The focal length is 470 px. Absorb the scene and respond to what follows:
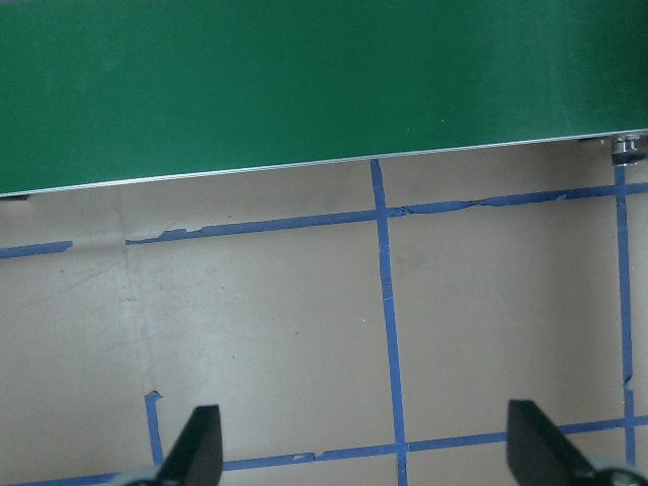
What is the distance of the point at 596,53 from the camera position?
38.3 cm

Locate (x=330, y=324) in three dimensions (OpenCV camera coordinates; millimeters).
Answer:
(2, 82, 464)

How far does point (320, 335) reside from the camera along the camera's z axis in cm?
46.5

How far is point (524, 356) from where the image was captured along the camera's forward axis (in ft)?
1.55

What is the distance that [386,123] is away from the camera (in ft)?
1.25

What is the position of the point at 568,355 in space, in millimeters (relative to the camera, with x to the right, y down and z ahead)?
(243, 115, 473)

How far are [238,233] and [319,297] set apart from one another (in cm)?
10.1

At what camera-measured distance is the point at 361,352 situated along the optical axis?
1.534 feet

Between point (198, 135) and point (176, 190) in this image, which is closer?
point (198, 135)

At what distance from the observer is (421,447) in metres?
0.48

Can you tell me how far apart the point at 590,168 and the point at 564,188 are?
0.03 metres

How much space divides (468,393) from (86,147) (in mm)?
417

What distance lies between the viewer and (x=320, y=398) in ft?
1.54

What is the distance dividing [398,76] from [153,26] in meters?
0.20

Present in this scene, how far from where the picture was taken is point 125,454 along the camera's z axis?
471mm

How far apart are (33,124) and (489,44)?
37.0 cm

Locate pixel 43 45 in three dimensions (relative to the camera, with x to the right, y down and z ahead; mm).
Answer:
(-223, -154, 364)

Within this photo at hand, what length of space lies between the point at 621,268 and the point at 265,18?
0.41 meters

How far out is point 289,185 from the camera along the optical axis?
1.484ft

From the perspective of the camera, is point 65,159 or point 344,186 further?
point 344,186

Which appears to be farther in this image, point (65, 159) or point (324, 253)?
point (324, 253)
